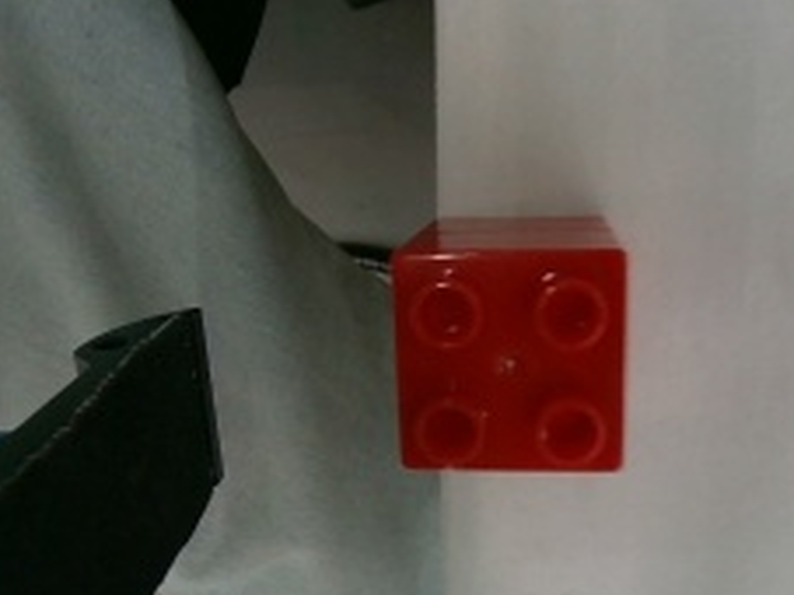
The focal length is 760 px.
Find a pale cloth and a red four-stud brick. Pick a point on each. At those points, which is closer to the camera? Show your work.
Pale cloth: pixel (8, 152), depth ≈ 21.4 cm
Red four-stud brick: pixel (508, 348), depth ≈ 10.2 cm
Depths: 10.2 < 21.4
Closer: red four-stud brick
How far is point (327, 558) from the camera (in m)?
0.266
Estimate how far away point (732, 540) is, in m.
0.148
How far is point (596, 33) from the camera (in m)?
0.128
